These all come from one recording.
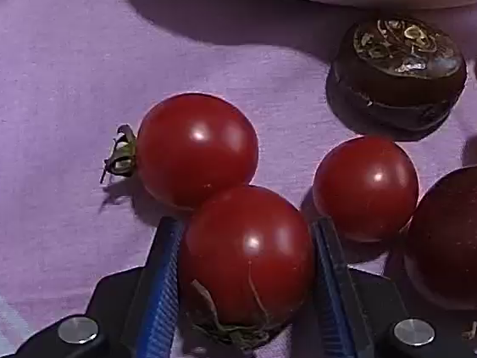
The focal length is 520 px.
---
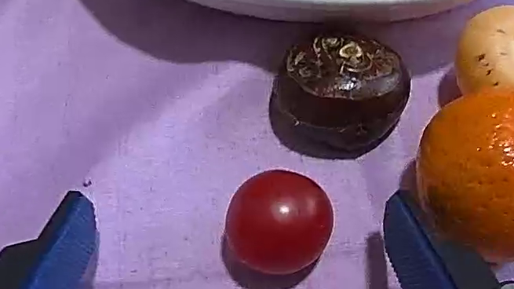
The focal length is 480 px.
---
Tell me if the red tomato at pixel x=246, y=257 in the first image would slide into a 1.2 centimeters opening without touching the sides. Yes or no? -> no
